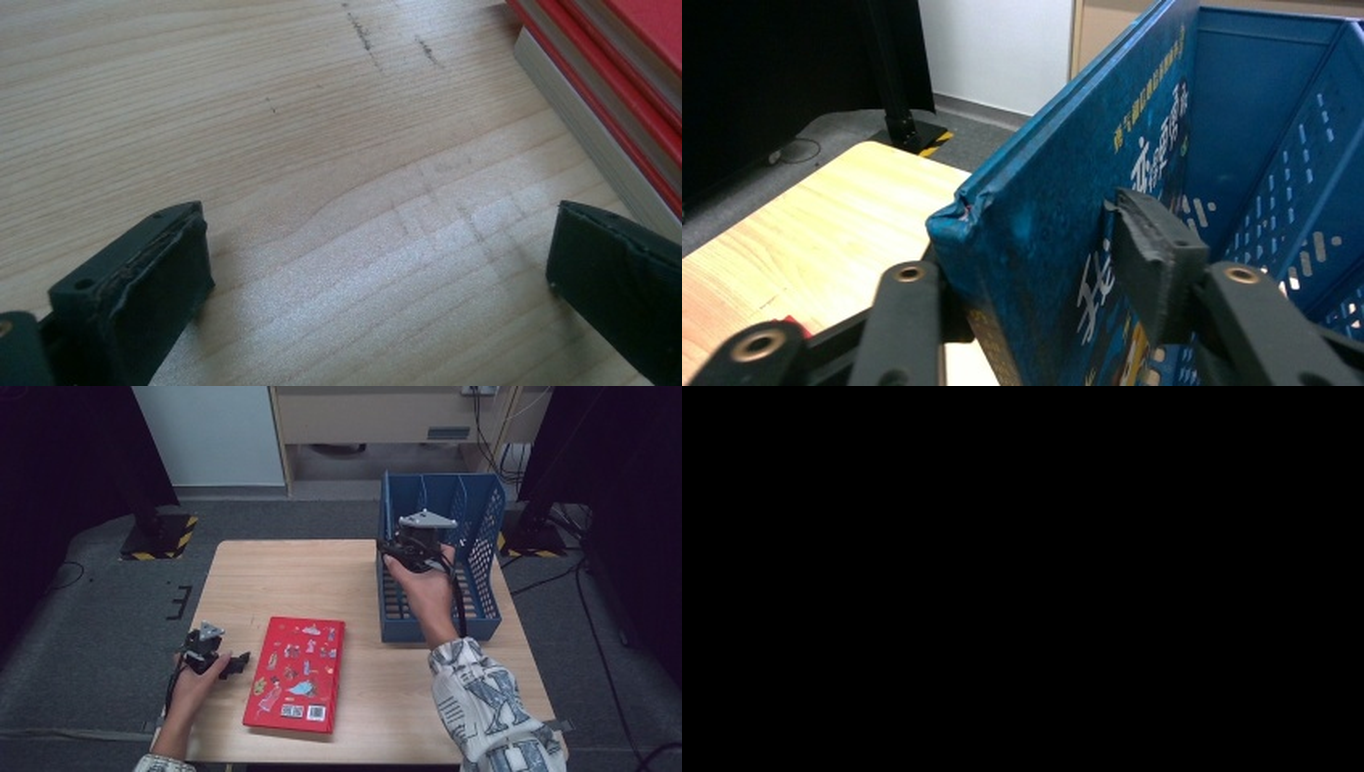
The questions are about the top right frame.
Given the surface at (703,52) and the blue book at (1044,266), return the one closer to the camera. The blue book at (1044,266).
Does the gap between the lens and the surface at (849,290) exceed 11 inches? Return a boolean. True
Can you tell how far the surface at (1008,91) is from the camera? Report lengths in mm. 1653 millimetres.
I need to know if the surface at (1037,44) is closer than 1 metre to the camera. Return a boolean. False
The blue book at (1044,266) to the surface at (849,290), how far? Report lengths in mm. 378 millimetres.
